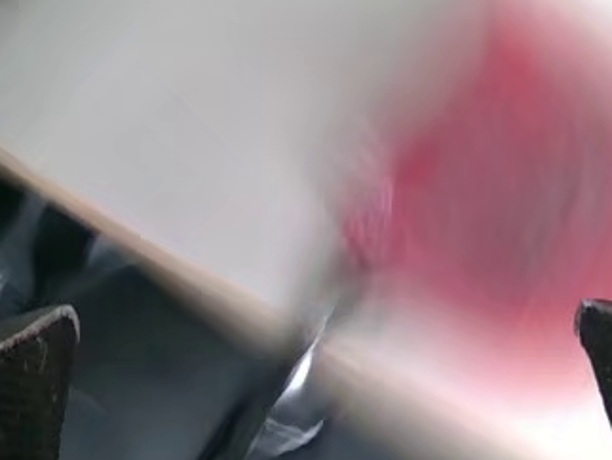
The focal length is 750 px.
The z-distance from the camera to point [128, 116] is 0.16 m.
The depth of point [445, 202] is 0.15 m.
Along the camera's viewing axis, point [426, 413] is 0.14 m out.
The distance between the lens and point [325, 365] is 0.14 m.
